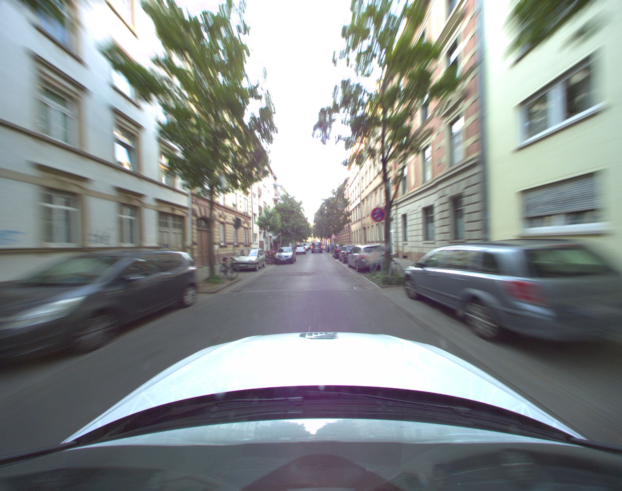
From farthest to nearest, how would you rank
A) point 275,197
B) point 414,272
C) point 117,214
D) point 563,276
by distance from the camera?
point 275,197 → point 117,214 → point 414,272 → point 563,276

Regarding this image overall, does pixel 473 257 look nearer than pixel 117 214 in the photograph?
Yes

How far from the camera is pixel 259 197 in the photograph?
36.3 metres

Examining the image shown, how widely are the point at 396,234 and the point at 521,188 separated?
11496mm

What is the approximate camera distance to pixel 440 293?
15.6 feet

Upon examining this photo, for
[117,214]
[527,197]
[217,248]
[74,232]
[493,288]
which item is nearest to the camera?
[493,288]

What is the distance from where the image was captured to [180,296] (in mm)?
5930

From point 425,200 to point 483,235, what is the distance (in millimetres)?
5366

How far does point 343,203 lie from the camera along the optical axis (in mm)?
35143

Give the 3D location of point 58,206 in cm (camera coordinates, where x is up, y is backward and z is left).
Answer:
(122, -768, 846)

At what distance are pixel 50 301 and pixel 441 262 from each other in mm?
6568

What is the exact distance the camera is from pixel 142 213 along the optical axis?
36.7 ft

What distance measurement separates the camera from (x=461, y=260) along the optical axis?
14.0 feet

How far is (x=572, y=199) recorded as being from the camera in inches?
242

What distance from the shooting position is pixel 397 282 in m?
8.45

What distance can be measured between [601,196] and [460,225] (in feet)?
19.0

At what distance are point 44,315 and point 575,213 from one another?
11.3 meters

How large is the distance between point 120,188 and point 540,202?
15.4 m

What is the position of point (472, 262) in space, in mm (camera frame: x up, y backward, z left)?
(-308, -3903, -2635)

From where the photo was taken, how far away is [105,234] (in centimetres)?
914

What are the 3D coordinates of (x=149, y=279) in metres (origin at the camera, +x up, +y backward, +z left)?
(-0.73, -4.82, 3.44)
